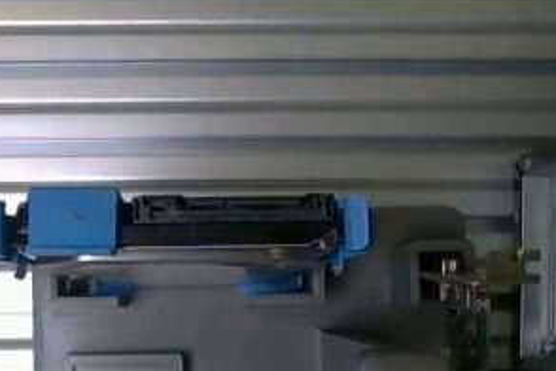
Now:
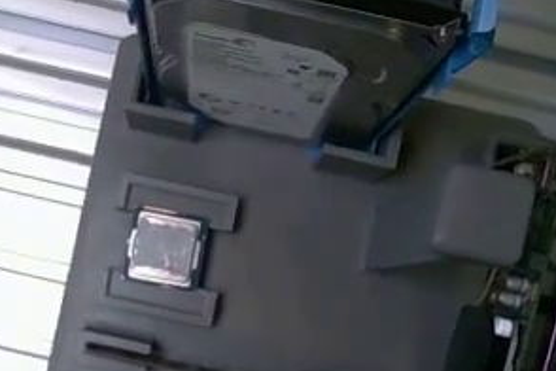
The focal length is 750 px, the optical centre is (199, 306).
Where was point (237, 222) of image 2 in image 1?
out of view
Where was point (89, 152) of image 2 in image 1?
[28, 337]
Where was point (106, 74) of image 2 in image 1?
hidden
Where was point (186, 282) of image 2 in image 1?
out of view
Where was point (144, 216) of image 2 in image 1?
out of view
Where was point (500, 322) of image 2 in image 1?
out of view
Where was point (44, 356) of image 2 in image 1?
out of view
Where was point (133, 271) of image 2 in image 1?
out of view
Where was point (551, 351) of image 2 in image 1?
out of view
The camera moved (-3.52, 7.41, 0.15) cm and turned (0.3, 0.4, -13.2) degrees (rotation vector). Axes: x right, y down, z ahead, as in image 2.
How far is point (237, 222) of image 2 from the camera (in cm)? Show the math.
Same point in image 1: out of view, so can't triangulate
Depth: about 37.0 cm
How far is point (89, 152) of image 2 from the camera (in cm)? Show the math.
Same point in image 1: (28, 337)
Lens distortion: small
Corrected for the turn = (28, 337) rotated by (-0.3, -0.4, 13.2) degrees = (19, 300)
Disparity in y = 300 - 152 = 148 px
Pixels from centre = 300 - 306 = -6 px
Depth = (focal length * move down - pixels from centre * move ahead) / disparity = (750 * 7.41 - (-6) * 0.15) / 148 = (5557.5 - (-0.9)) / 148 = 5558.4 / 148 = 37.6 cm
